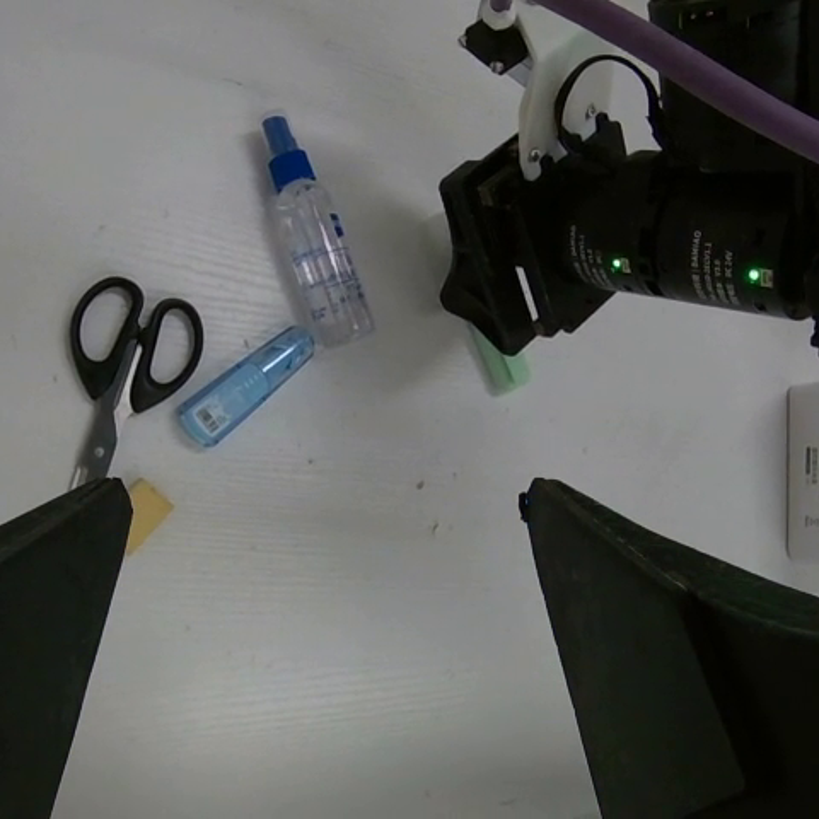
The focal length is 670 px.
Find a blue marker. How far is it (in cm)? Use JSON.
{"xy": [243, 389], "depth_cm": 34.4}
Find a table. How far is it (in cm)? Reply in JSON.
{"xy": [323, 649], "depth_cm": 36.5}
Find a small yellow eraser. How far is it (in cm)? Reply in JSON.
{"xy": [149, 511], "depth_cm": 32.4}
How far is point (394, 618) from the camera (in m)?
0.383
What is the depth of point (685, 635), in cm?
8.0
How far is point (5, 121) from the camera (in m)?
0.319
